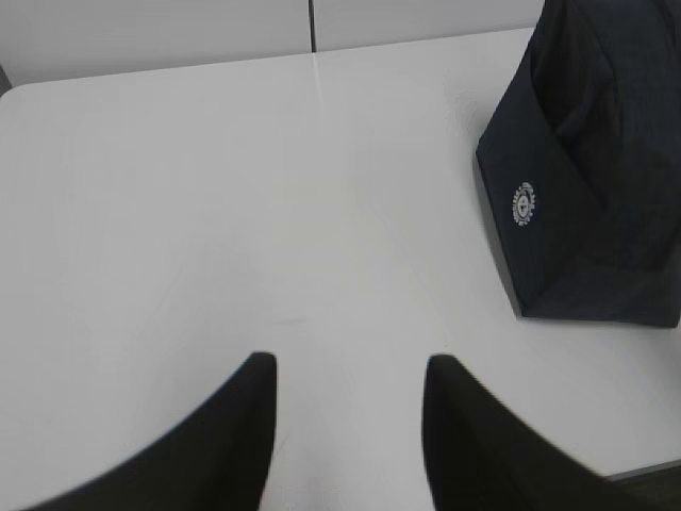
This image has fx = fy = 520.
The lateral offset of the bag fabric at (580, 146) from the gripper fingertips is 0.16m to the right.
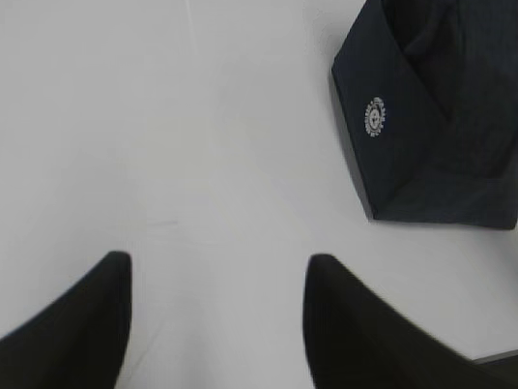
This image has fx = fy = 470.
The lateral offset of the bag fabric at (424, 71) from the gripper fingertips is 0.16m to the right.
